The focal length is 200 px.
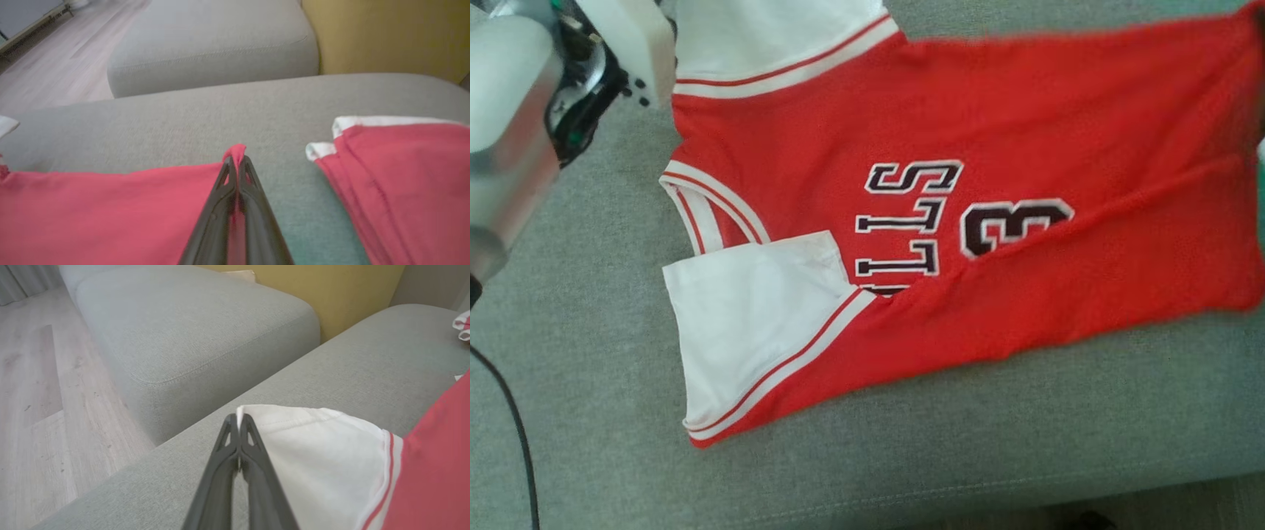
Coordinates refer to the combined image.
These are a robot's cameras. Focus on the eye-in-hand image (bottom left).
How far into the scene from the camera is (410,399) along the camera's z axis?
0.784 feet

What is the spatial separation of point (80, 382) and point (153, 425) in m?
0.827

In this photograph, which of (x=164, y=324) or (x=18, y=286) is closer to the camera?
(x=164, y=324)

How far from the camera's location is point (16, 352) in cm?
131.3

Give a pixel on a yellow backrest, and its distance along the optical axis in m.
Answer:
(295, 278), 0.635 m

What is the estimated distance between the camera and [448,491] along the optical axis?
139mm

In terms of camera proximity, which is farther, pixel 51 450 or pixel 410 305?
pixel 51 450

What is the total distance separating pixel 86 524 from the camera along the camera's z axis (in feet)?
0.628

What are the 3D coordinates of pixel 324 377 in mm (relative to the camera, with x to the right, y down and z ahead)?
(134, -29, 296)

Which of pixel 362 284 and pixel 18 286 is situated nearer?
pixel 362 284

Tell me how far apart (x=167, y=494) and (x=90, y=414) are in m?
0.819

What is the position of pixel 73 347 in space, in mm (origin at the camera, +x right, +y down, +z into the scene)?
(-1030, -321, 1261)

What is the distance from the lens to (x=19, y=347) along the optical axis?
136.1cm

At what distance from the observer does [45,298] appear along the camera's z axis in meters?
2.193

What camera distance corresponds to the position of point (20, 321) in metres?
1.744

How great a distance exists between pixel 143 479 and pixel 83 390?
0.945 meters

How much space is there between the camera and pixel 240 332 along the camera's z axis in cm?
47.2

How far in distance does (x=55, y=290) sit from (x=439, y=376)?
11.514ft
